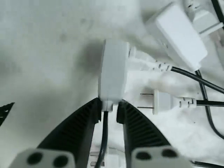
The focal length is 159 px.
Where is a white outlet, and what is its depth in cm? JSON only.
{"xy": [112, 70], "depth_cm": 13.3}
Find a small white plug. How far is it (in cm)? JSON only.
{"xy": [107, 105], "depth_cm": 13.1}
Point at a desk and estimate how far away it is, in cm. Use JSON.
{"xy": [53, 42], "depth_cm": 15.6}
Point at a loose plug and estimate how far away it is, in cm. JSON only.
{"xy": [164, 101], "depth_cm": 14.2}
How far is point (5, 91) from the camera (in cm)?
16.7
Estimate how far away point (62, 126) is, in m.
0.098
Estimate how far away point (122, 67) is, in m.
0.132
